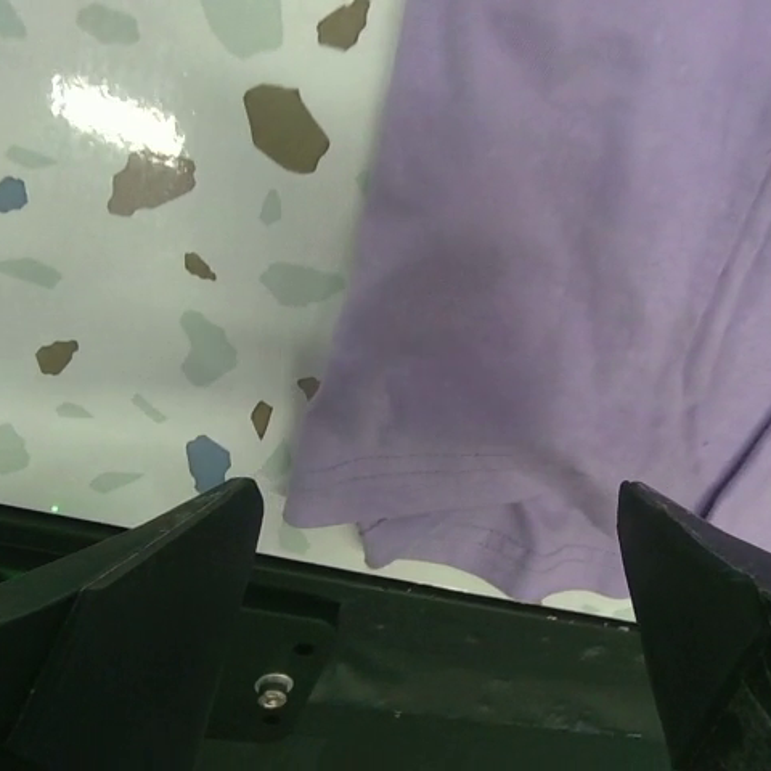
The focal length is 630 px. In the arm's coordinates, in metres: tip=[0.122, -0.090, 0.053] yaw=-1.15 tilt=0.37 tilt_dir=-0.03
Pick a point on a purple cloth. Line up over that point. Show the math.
Purple cloth: at (641, 204)
Spot straight below the gripper: (417, 399)
Error right in the picture ≈ 0.062 m
Error up in the picture ≈ 0.056 m
Picture right, in the arm's axes = (cos(yaw), sin(yaw)) = (cos(-1.15), sin(-1.15)) = (0.408, -0.913)
Picture up, in the arm's axes = (-sin(yaw), cos(yaw)) = (0.913, 0.408)
Move = error right × picture right + error up × picture up = 0.062 × (0.408, -0.913) + 0.056 × (0.913, 0.408) = (0.076, -0.034) m
New position = tip + move = (0.122, -0.090) + (0.076, -0.034) = (0.198, -0.124) m
Distance to move = √(0.076² + (-0.034)²) = 0.083 m
Lined up before moving (within 0.02 m)? 0.083 ≥ 0.02, so no
